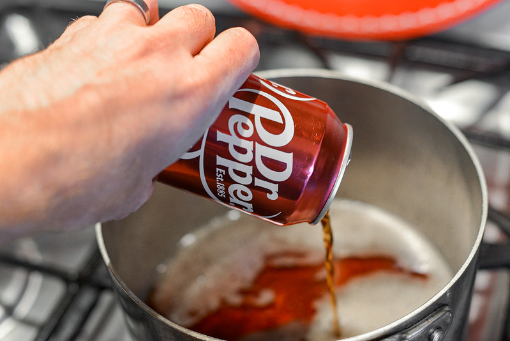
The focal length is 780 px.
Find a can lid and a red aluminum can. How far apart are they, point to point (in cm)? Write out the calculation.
Can lid: pixel (340, 174), depth ≈ 41.4 cm
Red aluminum can: pixel (268, 155), depth ≈ 39.5 cm
Offset in the image plane ≈ 4.0 cm
Depth offset = 41.4 - 39.5 = 1.9 cm
Distance = √(offset in the image plane² + depth offset²) = √(4.0² + 1.9²) = 4.4 cm
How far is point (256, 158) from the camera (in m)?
0.394
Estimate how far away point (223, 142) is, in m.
0.393
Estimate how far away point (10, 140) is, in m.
0.319
